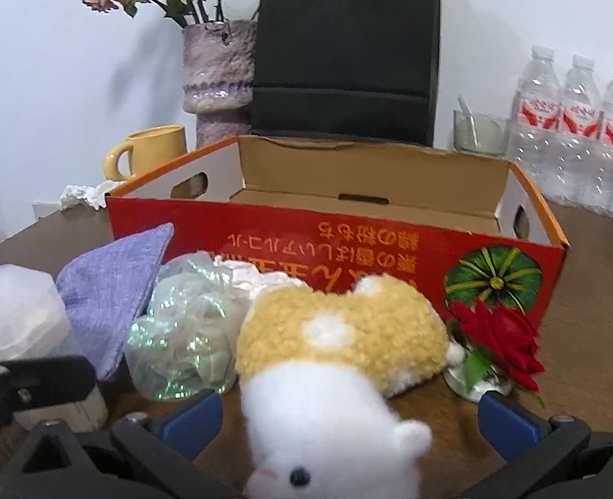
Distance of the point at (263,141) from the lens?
463 mm

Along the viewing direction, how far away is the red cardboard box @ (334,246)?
235 mm

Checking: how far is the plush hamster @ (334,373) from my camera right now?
140 mm

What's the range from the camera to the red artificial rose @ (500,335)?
163 mm

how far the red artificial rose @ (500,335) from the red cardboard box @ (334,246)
109 mm

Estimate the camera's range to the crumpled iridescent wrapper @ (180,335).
175 mm

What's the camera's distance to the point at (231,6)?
614 mm

